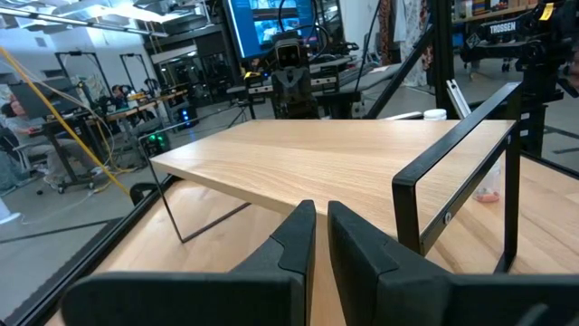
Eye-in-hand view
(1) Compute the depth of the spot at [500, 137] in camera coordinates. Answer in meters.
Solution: 0.235 m
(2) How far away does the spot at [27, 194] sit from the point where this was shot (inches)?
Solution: 168.8 in
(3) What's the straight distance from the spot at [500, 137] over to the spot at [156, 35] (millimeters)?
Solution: 5401 mm
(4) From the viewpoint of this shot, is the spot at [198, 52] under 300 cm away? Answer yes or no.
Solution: No
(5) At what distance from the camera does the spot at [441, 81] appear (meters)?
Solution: 0.704 m
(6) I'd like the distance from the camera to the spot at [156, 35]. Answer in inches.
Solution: 183.0 in
